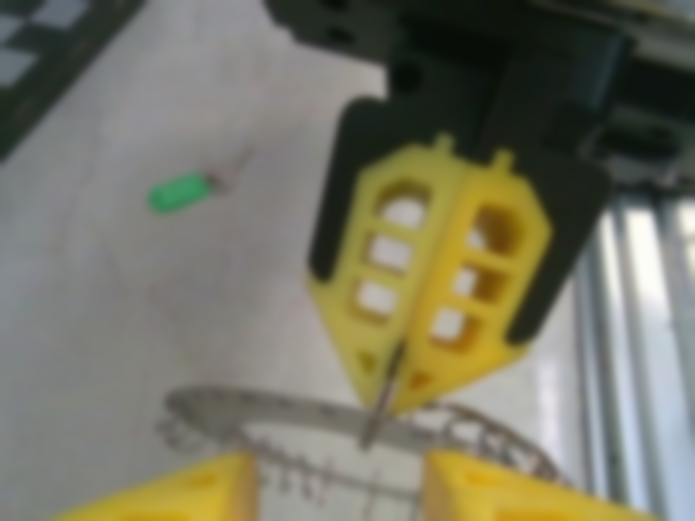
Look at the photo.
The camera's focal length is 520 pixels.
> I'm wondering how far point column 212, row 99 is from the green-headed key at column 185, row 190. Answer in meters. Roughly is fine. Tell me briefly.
Estimated: 0.11 meters.
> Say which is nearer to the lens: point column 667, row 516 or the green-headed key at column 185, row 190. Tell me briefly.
Should be point column 667, row 516.
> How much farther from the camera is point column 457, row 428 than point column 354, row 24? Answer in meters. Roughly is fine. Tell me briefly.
Depth difference is 0.19 meters.
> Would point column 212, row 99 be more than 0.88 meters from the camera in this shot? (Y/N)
N
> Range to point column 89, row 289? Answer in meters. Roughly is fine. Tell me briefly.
It's about 0.35 meters away.
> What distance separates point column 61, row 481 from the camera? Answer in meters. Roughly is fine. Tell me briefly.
Close to 0.28 meters.
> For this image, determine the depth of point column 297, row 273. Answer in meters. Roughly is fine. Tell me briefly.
That's 0.36 meters.
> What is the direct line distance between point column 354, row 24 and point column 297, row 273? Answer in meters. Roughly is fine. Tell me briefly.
Just about 0.26 meters.
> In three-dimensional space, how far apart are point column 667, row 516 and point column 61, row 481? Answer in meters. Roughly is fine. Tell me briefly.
I get 0.33 meters.
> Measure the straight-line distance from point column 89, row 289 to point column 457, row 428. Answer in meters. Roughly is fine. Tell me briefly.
0.26 meters or so.
